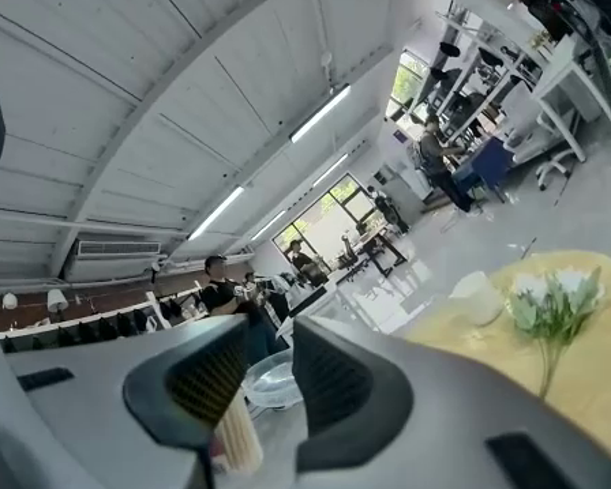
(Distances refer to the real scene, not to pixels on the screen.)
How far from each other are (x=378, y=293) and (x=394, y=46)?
4097 millimetres

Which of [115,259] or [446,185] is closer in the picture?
[115,259]

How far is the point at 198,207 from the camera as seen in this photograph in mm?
3056

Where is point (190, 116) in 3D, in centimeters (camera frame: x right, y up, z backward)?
(-111.8, 126.2, -159.2)

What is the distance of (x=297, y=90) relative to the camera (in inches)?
91.49

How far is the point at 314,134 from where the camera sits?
3.58 m

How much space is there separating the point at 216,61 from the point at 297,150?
2.50 metres

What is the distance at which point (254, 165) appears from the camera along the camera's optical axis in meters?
2.96

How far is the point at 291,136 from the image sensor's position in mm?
2582

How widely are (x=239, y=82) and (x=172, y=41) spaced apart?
835 mm

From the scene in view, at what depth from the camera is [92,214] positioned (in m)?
1.55

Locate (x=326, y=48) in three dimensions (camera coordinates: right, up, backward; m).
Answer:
(0.364, 2.423, -1.926)

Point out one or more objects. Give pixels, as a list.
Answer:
- clear lid (280, 376)

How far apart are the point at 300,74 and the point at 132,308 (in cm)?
354.0

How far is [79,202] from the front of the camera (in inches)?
48.38

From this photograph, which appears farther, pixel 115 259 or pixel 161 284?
pixel 161 284

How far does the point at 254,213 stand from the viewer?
4532mm

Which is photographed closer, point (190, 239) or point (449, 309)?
point (449, 309)
